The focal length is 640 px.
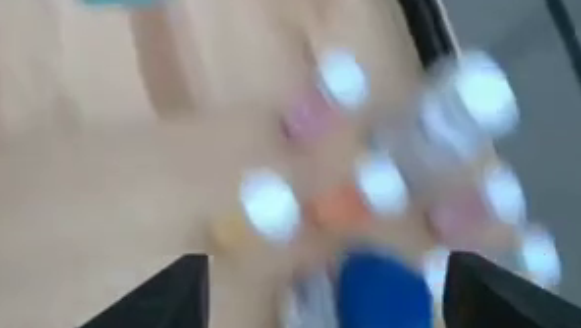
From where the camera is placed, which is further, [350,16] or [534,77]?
[534,77]

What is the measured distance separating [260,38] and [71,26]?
13.0 cm

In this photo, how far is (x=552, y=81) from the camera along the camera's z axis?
6.202ft

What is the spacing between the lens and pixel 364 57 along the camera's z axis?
49.1 cm

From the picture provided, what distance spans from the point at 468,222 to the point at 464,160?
4.0 cm

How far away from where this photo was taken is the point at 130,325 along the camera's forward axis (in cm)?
7.7

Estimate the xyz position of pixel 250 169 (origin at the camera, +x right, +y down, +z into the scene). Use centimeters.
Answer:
(-2.3, 0.4, 36.9)

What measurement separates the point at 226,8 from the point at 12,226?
0.223 meters

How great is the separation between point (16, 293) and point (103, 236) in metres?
0.049

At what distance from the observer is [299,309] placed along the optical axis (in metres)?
0.322

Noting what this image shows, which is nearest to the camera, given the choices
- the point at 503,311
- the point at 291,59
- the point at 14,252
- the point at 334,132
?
the point at 503,311

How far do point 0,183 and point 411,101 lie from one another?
23.7 cm

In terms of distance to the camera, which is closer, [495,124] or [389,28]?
[495,124]

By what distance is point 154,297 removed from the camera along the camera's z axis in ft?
0.281

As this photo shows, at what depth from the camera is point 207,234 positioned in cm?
34.6

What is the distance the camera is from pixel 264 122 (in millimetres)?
384

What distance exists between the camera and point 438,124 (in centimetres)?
35.7

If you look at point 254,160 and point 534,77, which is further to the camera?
point 534,77

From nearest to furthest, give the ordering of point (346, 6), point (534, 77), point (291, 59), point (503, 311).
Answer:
point (503, 311) < point (291, 59) < point (346, 6) < point (534, 77)

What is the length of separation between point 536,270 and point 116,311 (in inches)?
12.52

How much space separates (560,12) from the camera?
2011 millimetres

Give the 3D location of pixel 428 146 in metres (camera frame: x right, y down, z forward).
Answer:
(0.078, -0.010, 0.366)

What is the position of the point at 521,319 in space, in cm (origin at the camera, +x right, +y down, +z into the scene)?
(2.8, 1.9, 7.9)
